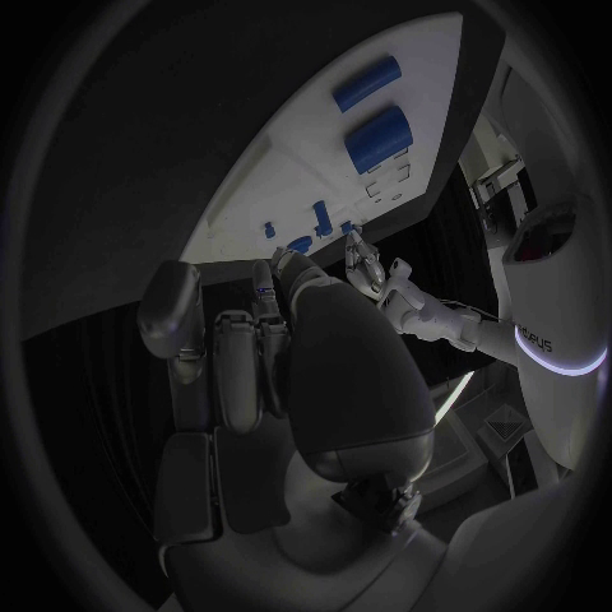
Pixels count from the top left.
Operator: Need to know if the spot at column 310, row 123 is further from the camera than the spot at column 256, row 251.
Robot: no
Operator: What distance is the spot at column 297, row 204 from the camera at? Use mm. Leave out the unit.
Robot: 204
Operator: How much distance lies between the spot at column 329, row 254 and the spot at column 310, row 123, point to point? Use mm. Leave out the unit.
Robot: 534
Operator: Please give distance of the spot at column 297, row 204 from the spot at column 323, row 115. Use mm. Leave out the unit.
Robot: 103
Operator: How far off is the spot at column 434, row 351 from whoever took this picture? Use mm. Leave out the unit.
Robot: 1069
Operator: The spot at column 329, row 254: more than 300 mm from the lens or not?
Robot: yes
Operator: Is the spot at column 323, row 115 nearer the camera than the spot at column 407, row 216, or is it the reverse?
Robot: spot at column 323, row 115
